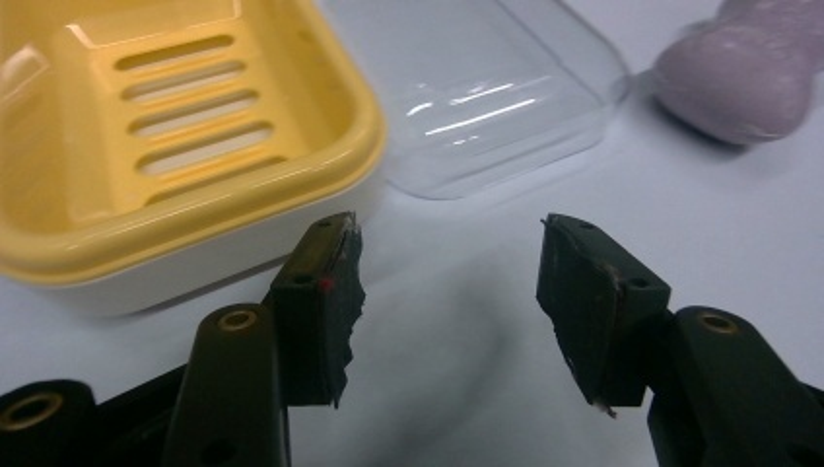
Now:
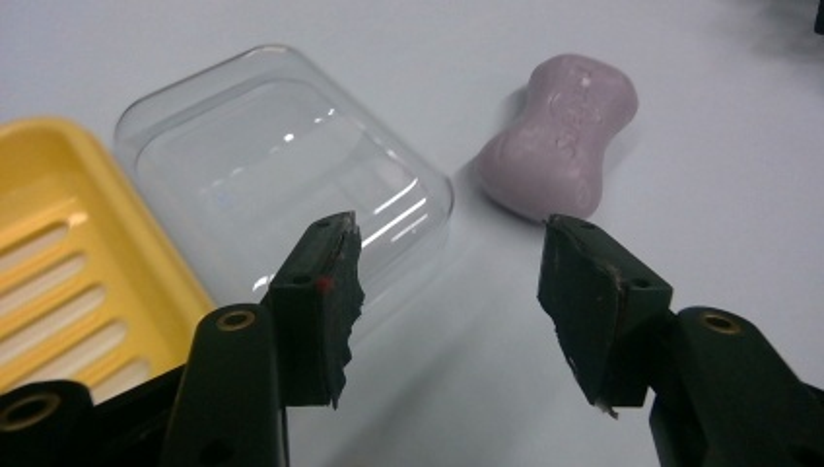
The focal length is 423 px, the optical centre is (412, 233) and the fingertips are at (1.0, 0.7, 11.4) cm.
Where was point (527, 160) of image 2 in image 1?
[727, 55]
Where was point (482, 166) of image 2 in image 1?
[667, 58]
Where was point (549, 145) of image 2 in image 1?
[757, 43]
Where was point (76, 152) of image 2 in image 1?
out of view
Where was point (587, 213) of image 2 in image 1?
[794, 125]
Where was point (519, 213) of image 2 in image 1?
[696, 126]
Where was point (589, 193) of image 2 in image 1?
[801, 100]
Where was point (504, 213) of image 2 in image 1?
[675, 125]
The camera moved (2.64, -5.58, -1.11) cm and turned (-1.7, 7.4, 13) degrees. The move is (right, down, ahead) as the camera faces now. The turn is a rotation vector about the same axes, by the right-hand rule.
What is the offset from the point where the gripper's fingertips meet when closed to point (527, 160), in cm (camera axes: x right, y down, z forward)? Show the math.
Same point in image 1: (727, 55)
Lens distortion: small
Without the rotation = (727, 55) rotated by (1.7, -7.4, -13) degrees = (608, -2)
Shift in y = -2 − 160 = -162 px
Pixels from centre = -2 − 233 = -235 px
Depth = (focal length × move down − pixels from centre × move ahead) ÷ shift = (423 × (-5.58) − (-235) × (-1.11)) ÷ (-162) = (-2360.34 − 260.85) ÷ (-162) = -2621.19 ÷ (-162) = 16.2 cm
Right of the camera = (x − centre x) × depth ÷ focal length = (527 − 412) × 16.2 ÷ 423 = 4.4 cm
Down from the camera = (y − centre y) × depth ÷ focal length = (160 − 233) × 16.2 ÷ 423 = -2.8 cm
Offset = (right, down, depth) − fingertips = (4.4, -2.8, 16.2) − (1.0, 0.7, 11.4) = (3.4, -3.5, 4.8) cm
Would closing now pinch that exact spot? no
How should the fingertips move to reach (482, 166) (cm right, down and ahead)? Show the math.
Same point in image 1: (667, 58)
Lens distortion: small
Without the rotation = (667, 58) rotated by (1.7, -7.4, -13) degrees = (557, 9)
Shift in y = 9 − 166 = -157 px
Pixels from centre = 9 − 233 = -224 px
Depth = (focal length × move down − pixels from centre × move ahead) ÷ shift = (423 × (-5.58) − (-224) × (-1.11)) ÷ (-157) = (-2360.34 − 248.64) ÷ (-157) = -2608.98 ÷ (-157) = 16.6 cm
Right of the camera = (x − centre x) × depth ÷ focal length = (482 − 412) × 16.6 ÷ 423 = 2.7 cm
Down from the camera = (y − centre y) × depth ÷ focal length = (166 − 233) × 16.6 ÷ 423 = -2.6 cm
Offset = (right, down, depth) − fingertips = (2.7, -2.6, 16.6) − (1.0, 0.7, 11.4) = (1.7, -3.3, 5.2) cm
Would closing now pinch that exact spot? no
